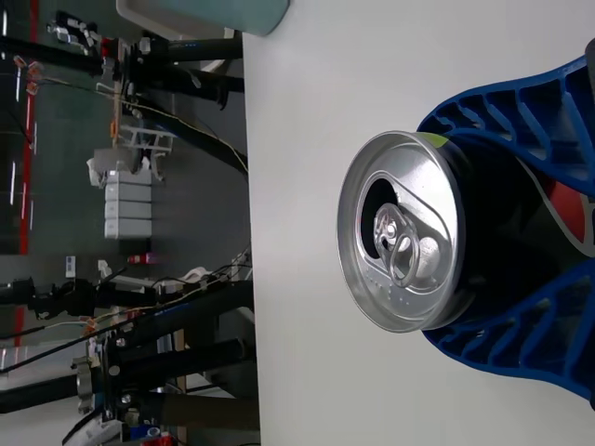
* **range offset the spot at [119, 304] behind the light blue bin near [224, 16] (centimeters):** 26.0
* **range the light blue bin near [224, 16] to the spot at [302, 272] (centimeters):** 27.9
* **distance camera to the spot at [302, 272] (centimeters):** 33.9
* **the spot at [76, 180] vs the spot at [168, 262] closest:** spot at [168, 262]
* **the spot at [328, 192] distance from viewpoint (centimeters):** 30.7
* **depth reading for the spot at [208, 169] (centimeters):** 355.1
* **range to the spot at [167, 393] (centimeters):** 54.0
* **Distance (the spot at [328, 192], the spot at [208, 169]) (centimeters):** 340.7
